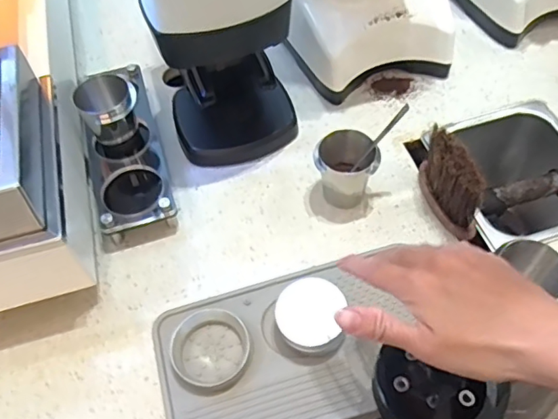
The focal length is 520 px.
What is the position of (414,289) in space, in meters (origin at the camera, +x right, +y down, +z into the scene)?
(0.079, 0.047, 0.305)

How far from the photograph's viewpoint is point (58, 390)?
465mm

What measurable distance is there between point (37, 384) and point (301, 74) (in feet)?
1.495

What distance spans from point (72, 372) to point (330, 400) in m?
0.233

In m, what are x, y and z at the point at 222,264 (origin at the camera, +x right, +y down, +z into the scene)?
(-0.057, 0.055, 0.527)

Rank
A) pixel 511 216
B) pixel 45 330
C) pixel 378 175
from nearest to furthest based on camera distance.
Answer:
pixel 45 330, pixel 378 175, pixel 511 216

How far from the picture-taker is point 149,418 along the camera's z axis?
1.472 ft

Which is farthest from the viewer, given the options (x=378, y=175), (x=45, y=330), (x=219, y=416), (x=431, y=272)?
(x=378, y=175)

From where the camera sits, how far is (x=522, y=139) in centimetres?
62.8

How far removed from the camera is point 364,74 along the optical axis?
2.134 feet

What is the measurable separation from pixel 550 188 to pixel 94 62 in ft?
1.916

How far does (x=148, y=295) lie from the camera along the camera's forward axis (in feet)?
1.680

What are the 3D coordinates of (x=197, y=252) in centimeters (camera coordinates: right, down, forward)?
(-8.4, 4.4, 53.6)

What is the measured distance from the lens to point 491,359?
10.78 inches

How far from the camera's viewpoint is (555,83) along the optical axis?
0.643 metres

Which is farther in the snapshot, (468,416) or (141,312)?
(141,312)

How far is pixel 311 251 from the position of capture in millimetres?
530

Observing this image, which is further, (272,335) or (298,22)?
(298,22)

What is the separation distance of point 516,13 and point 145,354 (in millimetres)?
579

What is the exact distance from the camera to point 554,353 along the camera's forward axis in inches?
10.36

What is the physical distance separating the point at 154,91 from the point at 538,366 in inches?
21.43

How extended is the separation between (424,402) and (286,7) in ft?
1.161

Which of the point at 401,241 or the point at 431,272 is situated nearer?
the point at 431,272
